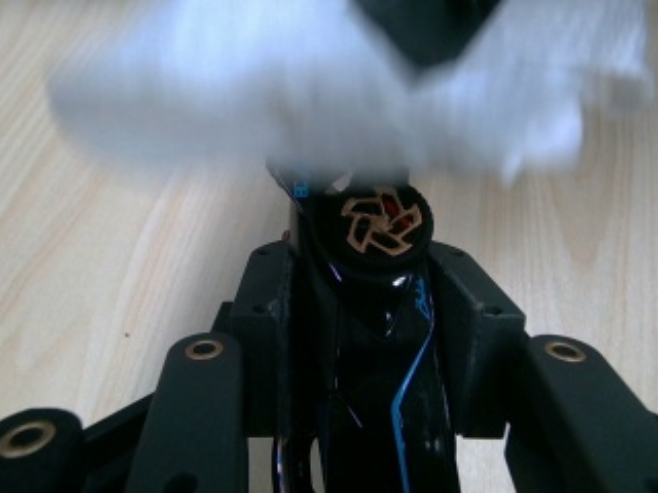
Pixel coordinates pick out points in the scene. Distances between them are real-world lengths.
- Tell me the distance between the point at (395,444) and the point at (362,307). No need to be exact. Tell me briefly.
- 2 centimetres or so.
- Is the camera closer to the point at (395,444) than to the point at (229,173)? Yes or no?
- Yes
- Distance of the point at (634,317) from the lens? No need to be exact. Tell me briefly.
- Roughly 15 centimetres from the viewpoint.
